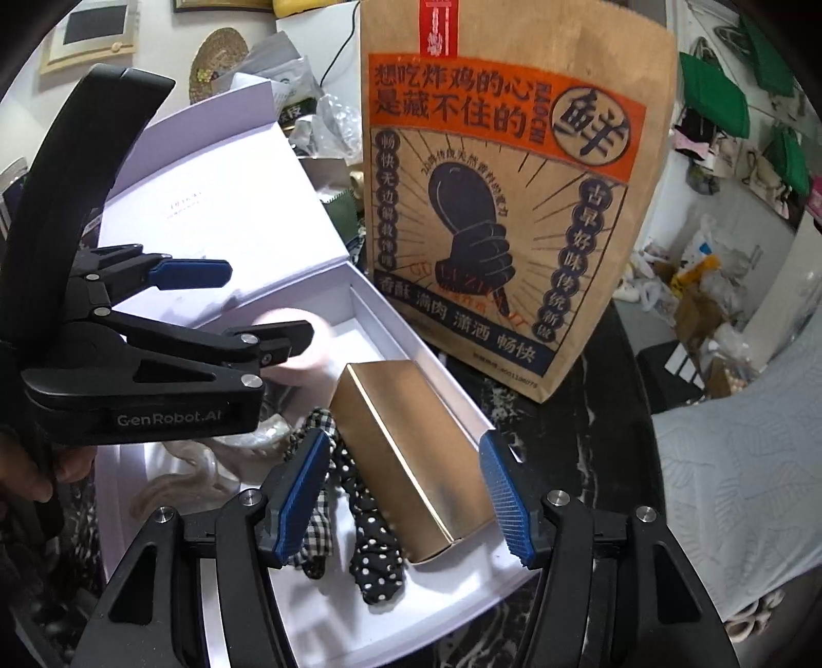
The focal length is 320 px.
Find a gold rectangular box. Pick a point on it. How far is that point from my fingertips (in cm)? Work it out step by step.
Where the fingertips would meet: pixel (407, 438), depth ≈ 12.9 cm
Gold rectangular box: pixel (417, 462), depth ≈ 13.0 cm
Forward = object depth − fingertip depth = 13.0 − 12.9 = 0.1 cm
Right of the fingertips ≈ 0.5 cm
Down from the fingertips ≈ 1.1 cm
Distance = √(forward² + right² + down²) = √(0.1² + 0.5² + 1.1²) = 1.2 cm
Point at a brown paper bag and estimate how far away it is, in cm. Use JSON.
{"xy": [515, 131], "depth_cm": 10.8}
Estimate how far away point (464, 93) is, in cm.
10.7
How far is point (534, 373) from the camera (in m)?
0.191
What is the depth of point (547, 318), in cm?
15.9
